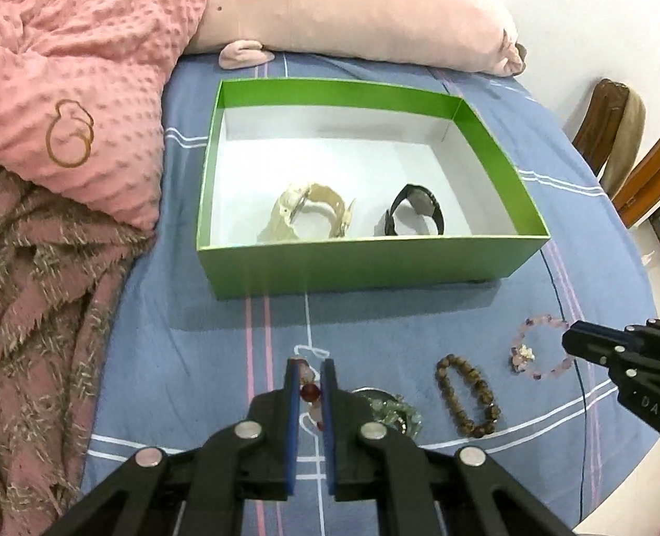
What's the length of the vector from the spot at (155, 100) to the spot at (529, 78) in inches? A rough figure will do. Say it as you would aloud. forty-two inches
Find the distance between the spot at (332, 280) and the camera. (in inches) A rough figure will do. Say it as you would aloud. nine inches
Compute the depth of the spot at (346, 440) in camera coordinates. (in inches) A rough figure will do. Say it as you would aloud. three inches
